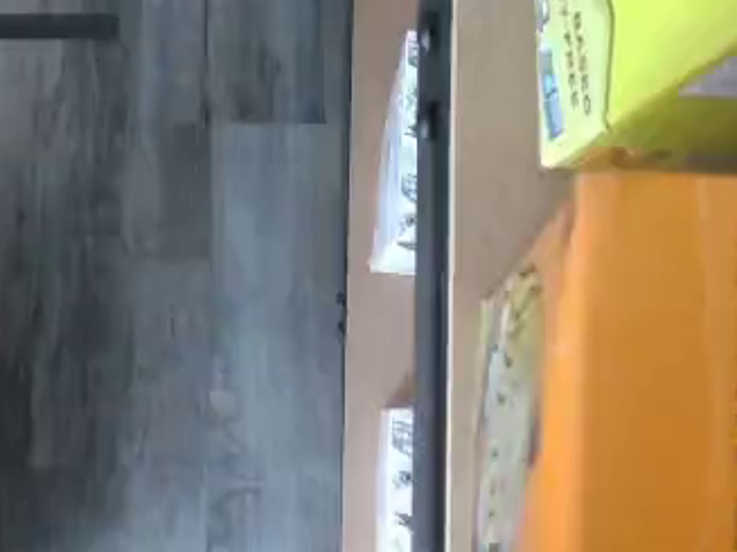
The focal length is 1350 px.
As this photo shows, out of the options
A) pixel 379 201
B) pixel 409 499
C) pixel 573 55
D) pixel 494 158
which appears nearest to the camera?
pixel 573 55

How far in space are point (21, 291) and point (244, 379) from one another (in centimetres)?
17.2

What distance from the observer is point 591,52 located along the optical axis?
0.230m

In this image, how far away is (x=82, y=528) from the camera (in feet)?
3.175

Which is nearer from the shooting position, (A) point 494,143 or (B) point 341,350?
(A) point 494,143

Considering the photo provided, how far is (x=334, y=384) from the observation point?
98.8cm

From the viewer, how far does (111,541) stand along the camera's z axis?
0.968m

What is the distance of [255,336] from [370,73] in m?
0.209

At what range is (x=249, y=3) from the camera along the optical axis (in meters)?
1.015

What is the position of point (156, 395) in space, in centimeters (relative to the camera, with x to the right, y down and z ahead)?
(-15.1, 8.5, 98.1)

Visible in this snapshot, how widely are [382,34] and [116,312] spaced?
27.6cm

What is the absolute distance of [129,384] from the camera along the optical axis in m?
0.981

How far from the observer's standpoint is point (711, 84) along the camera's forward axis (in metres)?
0.193

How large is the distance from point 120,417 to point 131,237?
13.0 cm

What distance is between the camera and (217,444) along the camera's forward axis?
97.9 centimetres

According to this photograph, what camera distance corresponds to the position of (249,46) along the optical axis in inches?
39.82

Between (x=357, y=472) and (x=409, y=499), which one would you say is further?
(x=357, y=472)

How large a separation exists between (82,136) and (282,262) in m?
0.173

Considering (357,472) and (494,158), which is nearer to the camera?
(494,158)

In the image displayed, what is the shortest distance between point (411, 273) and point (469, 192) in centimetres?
62.9

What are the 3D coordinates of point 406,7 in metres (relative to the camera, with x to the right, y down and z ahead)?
(0.027, -0.187, 0.939)

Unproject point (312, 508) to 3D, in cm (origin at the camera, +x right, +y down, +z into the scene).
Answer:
(-4.0, 16.5, 97.6)

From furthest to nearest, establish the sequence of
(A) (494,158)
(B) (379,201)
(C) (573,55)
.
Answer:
1. (B) (379,201)
2. (A) (494,158)
3. (C) (573,55)
